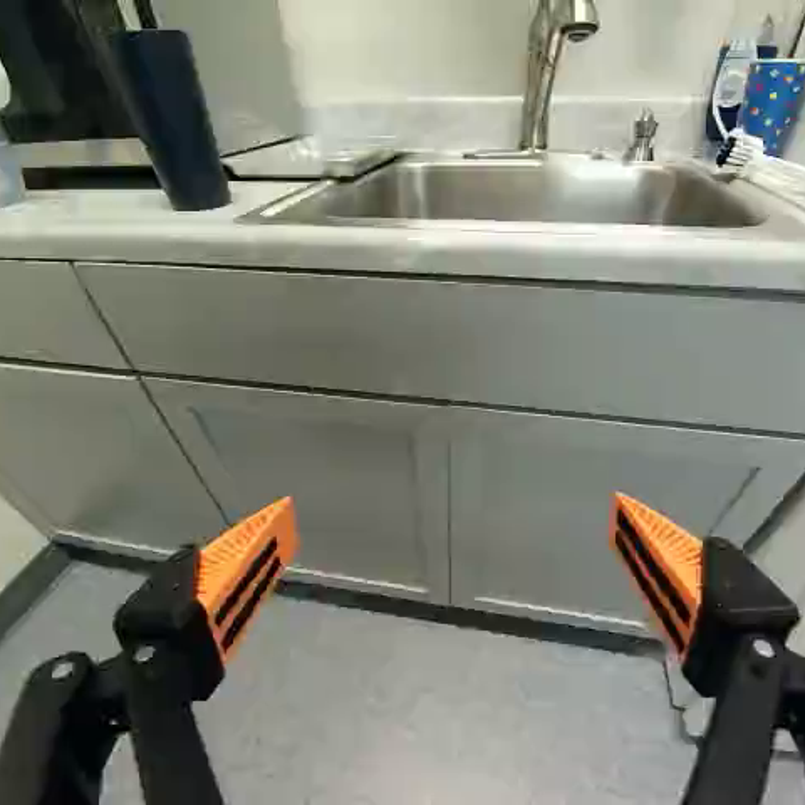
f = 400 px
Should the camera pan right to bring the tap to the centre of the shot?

Yes.

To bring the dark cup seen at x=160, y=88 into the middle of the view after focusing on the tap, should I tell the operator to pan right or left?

Left.

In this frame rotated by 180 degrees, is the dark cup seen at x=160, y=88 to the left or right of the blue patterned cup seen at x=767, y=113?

Right.

